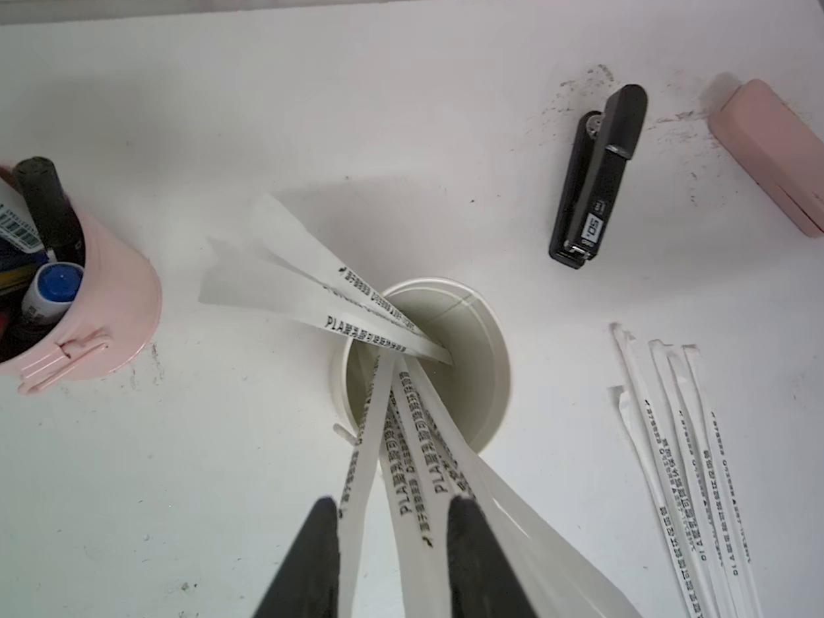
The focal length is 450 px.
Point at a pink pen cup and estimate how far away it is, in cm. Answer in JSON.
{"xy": [105, 329], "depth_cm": 24.1}
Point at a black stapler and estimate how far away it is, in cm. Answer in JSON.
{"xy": [606, 136], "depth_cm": 37.5}
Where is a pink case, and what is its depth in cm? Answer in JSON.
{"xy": [774, 144], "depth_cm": 44.4}
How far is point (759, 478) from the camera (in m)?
0.387
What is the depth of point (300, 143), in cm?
36.7
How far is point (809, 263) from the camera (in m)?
0.457
